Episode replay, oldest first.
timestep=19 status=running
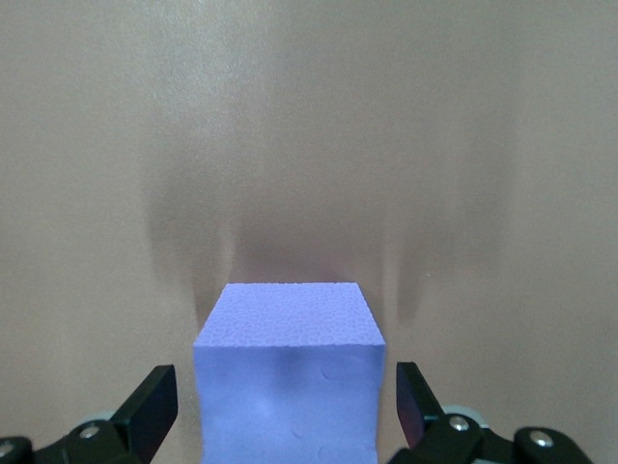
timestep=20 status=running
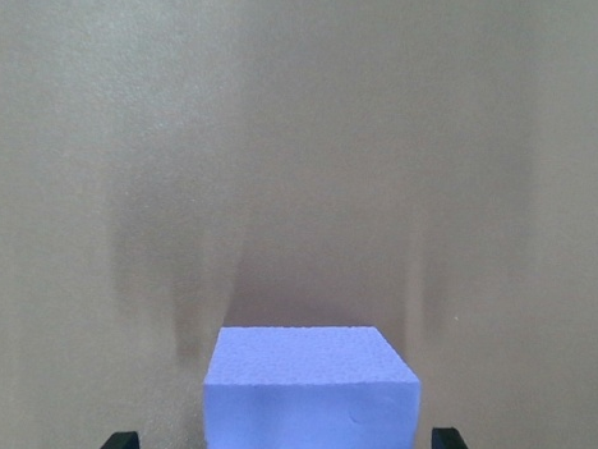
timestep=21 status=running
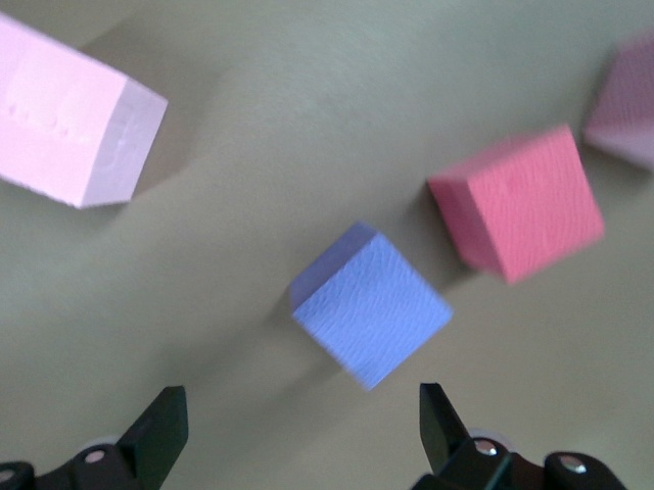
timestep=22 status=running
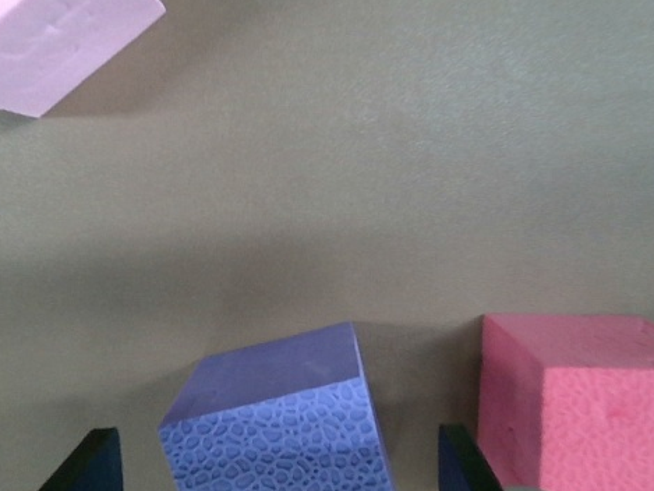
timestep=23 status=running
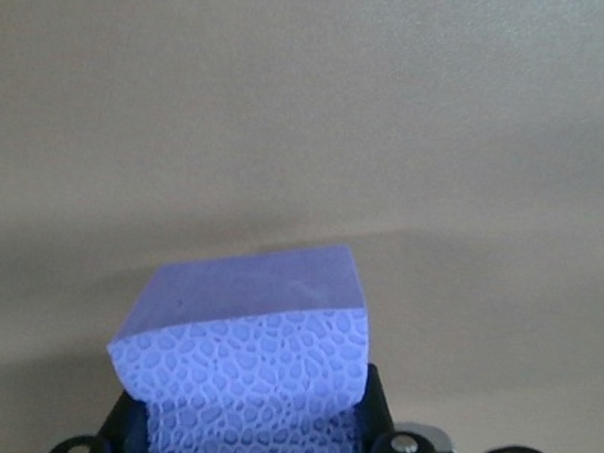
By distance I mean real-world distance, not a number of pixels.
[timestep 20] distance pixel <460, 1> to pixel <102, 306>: 17.7 cm
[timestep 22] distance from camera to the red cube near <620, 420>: 15.2 cm
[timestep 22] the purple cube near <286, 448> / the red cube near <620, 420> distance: 9.3 cm
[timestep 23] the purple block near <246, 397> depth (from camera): 13.5 cm
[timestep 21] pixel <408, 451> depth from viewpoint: 28.5 cm
